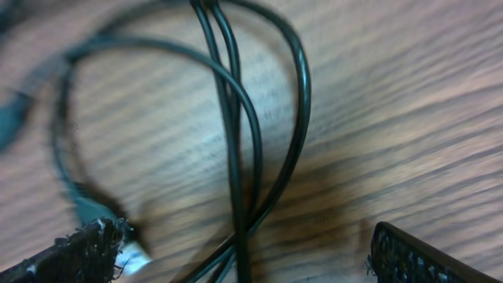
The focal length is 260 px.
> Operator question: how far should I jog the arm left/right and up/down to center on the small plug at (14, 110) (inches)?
4.7 left and 1.2 up
